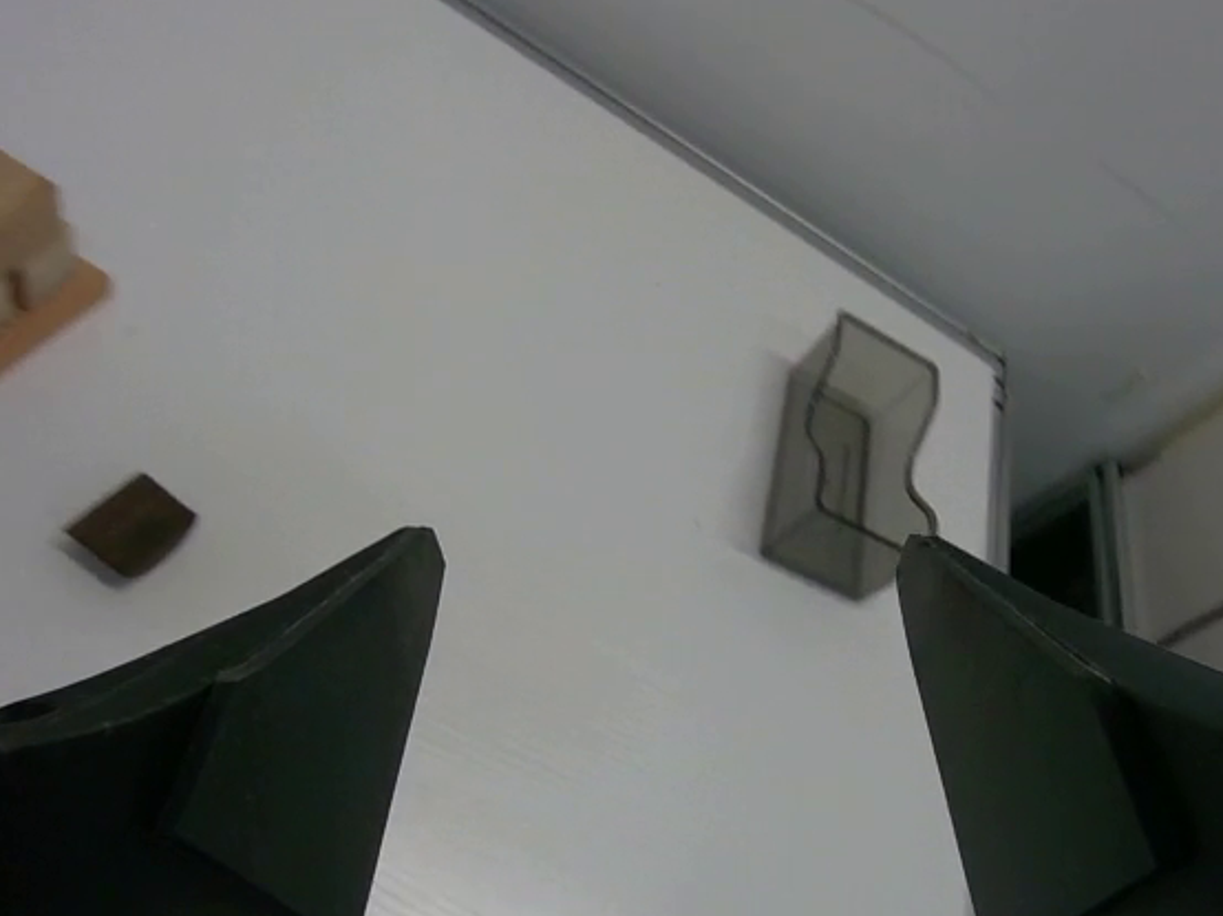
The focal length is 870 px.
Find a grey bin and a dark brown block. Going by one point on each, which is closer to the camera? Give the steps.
Grey bin: at (866, 435), depth: about 59.9 cm
Dark brown block: at (140, 522), depth: about 33.4 cm
Compare the depths: 33.4 < 59.9
Closer: dark brown block
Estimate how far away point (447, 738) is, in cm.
36.4
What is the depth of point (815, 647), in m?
0.484
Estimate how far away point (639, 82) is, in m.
0.711
